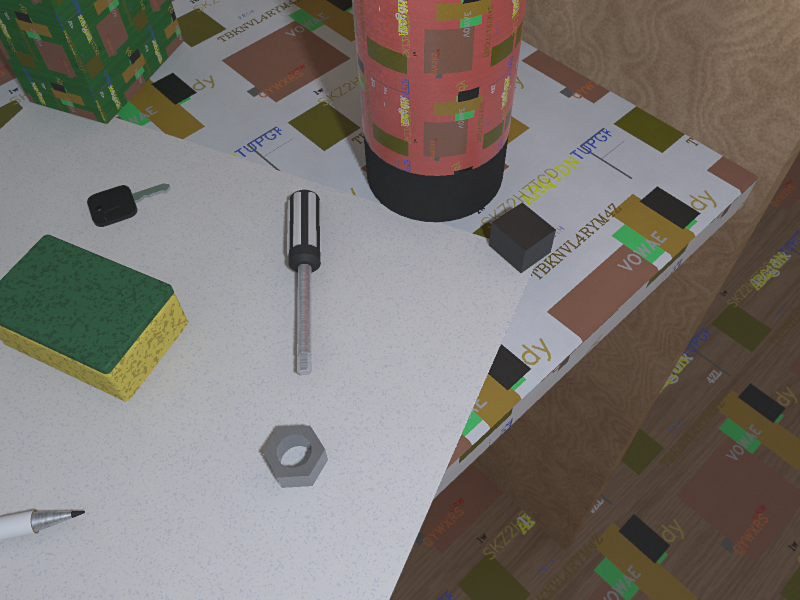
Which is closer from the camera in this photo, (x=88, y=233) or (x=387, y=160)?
(x=387, y=160)

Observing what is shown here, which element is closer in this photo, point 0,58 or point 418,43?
point 418,43

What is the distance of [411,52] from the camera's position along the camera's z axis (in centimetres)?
34.7

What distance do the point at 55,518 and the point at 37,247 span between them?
146mm

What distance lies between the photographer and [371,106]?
395 millimetres

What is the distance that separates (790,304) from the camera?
135.7 cm

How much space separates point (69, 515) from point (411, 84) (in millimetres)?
263

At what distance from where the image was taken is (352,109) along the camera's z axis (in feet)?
1.66

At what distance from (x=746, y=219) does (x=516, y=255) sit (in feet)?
0.61

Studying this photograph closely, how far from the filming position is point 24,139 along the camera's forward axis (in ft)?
1.62

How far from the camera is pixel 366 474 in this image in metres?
0.35

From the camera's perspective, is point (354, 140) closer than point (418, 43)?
No

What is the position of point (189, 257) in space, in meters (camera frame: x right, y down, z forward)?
(-0.125, -0.025, 0.433)

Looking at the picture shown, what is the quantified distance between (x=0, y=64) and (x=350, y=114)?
0.892 feet

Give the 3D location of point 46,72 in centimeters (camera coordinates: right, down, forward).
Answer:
(-23.4, -15.0, 48.1)

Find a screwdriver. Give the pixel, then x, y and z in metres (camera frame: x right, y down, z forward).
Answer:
[304, 264], at (-0.054, -0.020, 0.410)

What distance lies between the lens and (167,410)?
14.76 inches

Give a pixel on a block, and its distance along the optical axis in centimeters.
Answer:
[521, 237], 40.7 centimeters

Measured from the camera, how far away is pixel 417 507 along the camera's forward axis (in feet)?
1.12
